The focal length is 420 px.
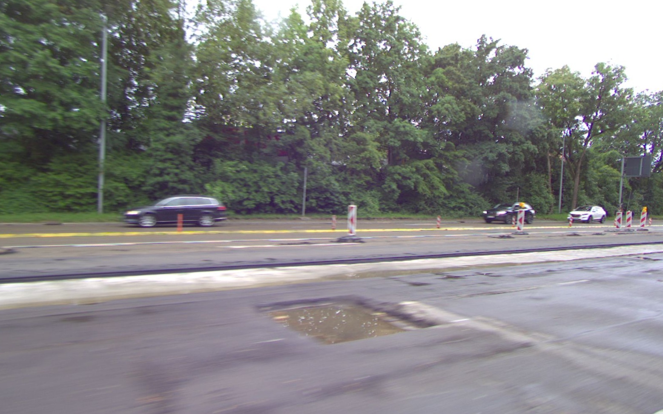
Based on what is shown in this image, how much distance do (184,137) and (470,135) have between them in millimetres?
30933

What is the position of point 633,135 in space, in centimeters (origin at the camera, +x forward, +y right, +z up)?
(6250, 4289, 984)

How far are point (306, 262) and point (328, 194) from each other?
64.3 feet

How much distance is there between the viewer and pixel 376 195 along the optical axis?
3307cm

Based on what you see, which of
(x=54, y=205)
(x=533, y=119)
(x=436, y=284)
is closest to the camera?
(x=436, y=284)

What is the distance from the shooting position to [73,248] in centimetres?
1010

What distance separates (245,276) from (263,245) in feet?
13.1

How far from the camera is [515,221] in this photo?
22.7 m

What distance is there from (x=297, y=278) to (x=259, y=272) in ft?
2.73

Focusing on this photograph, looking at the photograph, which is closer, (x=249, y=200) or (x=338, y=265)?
(x=338, y=265)

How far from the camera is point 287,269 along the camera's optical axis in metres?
8.99

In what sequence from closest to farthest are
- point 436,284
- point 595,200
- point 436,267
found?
point 436,284 < point 436,267 < point 595,200

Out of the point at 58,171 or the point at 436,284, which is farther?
the point at 58,171

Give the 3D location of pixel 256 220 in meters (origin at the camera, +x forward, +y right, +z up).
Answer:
(23.69, -4.31, -0.76)

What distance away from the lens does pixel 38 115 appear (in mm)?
18308

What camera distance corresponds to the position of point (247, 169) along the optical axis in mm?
26562

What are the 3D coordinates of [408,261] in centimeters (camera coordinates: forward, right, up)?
(1090, 196, -136)

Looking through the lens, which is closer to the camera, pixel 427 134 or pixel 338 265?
pixel 338 265

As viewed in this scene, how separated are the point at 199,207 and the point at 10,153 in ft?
32.6

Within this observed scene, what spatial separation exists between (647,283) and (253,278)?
7984 millimetres

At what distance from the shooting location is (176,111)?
22.3 m

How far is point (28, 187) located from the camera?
769 inches

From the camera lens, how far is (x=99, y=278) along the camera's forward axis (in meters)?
7.20
